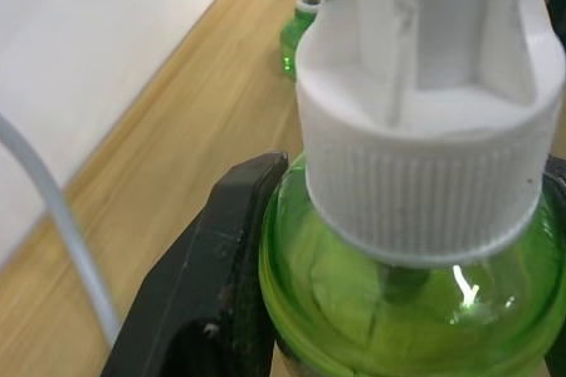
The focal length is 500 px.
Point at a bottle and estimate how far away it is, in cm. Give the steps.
Location: (416, 274)
Edges: (301, 123), (556, 123)
Size in pixels = 556 - 301 = 255 px
True size ~ 3.0 cm
Distance from the camera = focal length * true size / size in pixels = 500 * 3.0 / 255 = 5.9 cm
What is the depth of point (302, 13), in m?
0.306
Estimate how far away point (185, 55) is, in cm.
36.0
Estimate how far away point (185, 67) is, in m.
0.350
